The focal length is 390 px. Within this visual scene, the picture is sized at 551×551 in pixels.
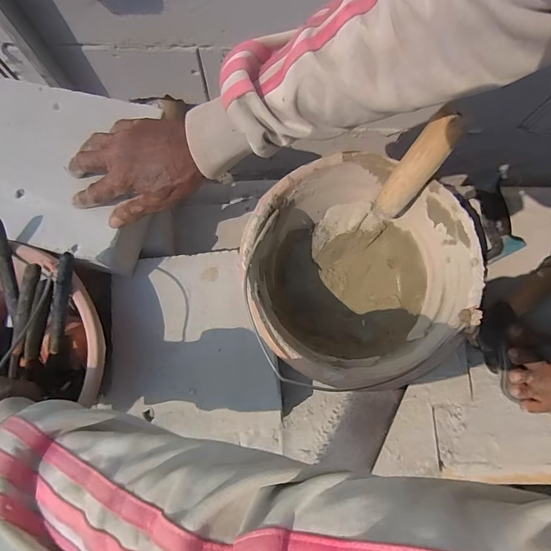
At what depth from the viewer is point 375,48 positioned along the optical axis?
10.77 inches

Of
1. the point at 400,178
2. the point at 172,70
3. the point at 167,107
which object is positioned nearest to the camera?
the point at 400,178

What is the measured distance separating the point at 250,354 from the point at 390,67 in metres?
0.333

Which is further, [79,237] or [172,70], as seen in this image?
[172,70]

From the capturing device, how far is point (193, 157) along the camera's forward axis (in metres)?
0.352

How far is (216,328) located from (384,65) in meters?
0.329

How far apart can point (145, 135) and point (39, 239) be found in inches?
6.73

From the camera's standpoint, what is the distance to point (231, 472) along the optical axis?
8.07 inches

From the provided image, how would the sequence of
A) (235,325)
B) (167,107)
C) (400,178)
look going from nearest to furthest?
(400,178), (235,325), (167,107)

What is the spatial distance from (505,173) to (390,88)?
32.60 inches

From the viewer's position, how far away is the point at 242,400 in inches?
18.05

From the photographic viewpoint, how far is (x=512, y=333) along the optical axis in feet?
1.784

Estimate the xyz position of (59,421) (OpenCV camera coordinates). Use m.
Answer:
(-0.153, 0.104, 0.271)

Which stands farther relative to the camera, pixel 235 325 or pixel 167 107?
pixel 167 107

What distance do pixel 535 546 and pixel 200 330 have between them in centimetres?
38.4

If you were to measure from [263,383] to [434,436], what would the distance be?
9.97 inches

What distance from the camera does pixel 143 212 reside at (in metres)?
0.393

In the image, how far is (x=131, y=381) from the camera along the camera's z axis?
18.32 inches

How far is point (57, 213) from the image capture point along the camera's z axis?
1.399 feet

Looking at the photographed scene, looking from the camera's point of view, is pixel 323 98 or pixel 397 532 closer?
pixel 397 532

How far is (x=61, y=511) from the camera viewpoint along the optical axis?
23.2cm

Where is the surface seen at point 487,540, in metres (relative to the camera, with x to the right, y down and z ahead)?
(0.069, 0.087, 0.133)

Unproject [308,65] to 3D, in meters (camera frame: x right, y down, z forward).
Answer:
(0.025, -0.161, 0.293)
